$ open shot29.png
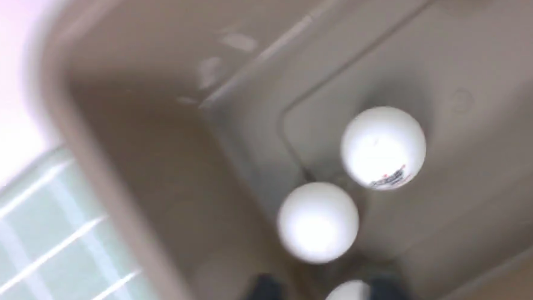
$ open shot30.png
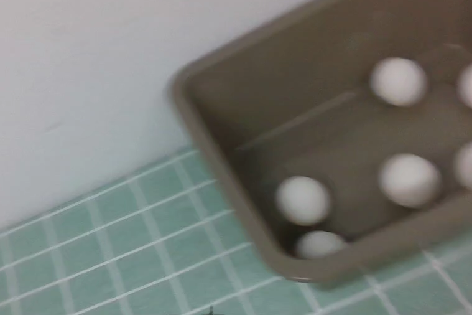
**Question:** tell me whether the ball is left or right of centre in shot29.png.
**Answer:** right

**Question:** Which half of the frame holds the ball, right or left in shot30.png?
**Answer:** right

